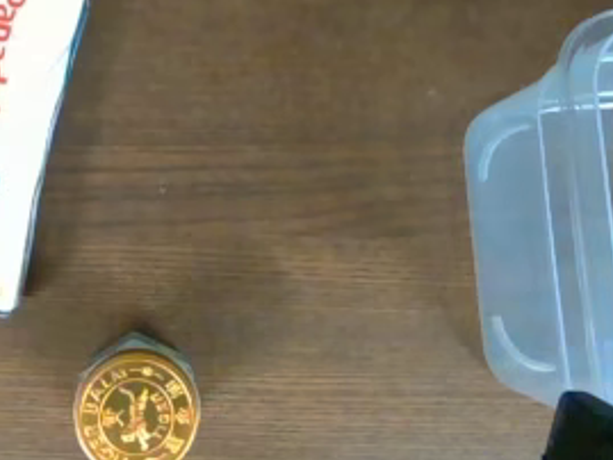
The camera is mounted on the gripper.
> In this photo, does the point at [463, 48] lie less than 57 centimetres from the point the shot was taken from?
yes
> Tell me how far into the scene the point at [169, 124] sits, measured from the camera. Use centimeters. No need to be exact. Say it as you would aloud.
twenty-nine centimetres
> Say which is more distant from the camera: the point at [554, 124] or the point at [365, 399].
the point at [365, 399]
